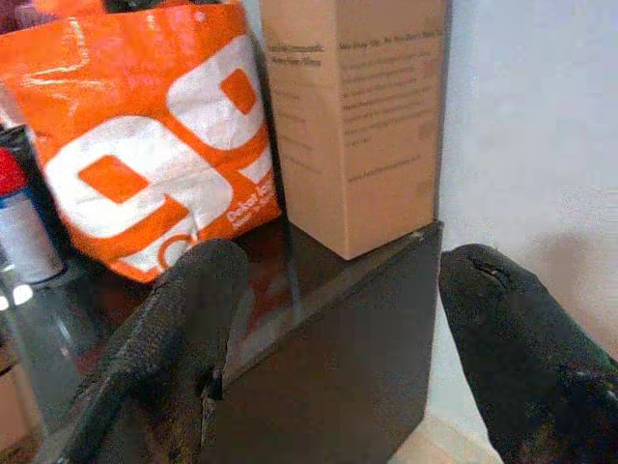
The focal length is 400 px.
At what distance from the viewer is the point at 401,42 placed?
1.430ft

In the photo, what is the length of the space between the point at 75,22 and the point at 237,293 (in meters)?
0.443

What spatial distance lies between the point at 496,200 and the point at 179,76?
45.4cm

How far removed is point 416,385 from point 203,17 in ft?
2.383

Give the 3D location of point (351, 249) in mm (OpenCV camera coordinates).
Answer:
(54, 21, 532)

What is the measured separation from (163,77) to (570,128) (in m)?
0.483

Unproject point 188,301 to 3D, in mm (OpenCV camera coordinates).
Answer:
(-22, 12, 70)

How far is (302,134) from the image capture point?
516 mm

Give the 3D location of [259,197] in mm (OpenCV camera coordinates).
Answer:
(-80, -56, 592)

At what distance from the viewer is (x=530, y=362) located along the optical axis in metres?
0.065

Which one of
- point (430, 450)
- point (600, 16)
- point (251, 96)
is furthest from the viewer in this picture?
point (430, 450)

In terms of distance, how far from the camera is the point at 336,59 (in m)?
0.411

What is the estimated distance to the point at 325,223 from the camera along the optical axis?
0.548 meters

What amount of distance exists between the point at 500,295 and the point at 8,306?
2.112 feet

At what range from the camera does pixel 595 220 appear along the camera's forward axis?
484mm

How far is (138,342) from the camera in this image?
61mm

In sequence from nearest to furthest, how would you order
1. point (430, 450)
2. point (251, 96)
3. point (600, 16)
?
point (600, 16)
point (251, 96)
point (430, 450)

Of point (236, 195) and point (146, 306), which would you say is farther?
point (236, 195)

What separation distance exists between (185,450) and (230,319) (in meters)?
0.031

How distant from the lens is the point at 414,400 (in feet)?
2.639

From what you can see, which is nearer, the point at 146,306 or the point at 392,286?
the point at 146,306

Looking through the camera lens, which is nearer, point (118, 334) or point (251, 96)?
point (118, 334)

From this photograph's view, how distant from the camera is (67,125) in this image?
42.6cm
